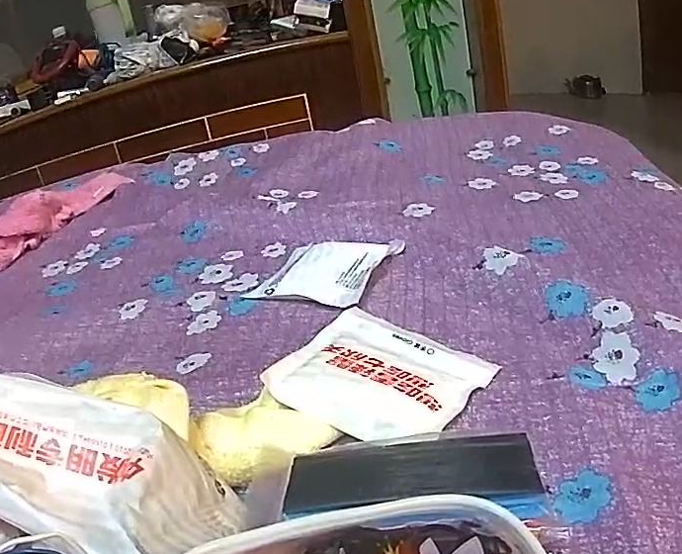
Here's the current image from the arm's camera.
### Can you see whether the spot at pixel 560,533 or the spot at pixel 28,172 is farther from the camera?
the spot at pixel 28,172

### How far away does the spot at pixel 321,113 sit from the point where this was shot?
~1202 mm

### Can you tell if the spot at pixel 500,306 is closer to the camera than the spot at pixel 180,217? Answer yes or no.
yes

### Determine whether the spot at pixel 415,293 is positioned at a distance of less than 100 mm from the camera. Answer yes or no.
no

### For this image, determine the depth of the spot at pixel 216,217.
~491 mm

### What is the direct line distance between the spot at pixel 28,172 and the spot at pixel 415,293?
~1205 mm

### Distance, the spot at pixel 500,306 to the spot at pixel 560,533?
~138 mm

